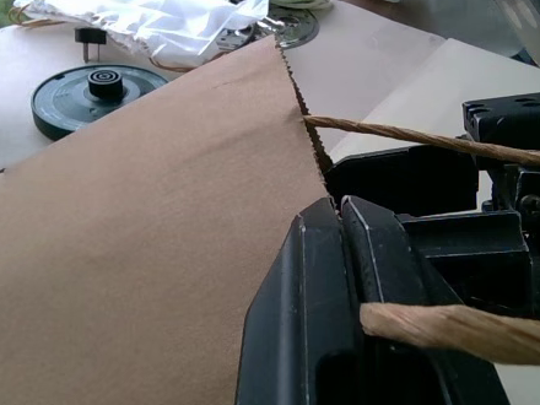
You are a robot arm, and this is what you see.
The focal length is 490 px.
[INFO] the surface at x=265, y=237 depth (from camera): 112 mm
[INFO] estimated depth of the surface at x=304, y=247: 72 mm
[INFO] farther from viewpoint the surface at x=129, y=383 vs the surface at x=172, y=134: The surface at x=172, y=134
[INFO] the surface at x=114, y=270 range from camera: 127 mm
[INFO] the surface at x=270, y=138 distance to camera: 130 mm
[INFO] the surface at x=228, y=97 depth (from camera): 150 mm
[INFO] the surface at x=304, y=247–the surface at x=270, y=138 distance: 63 mm
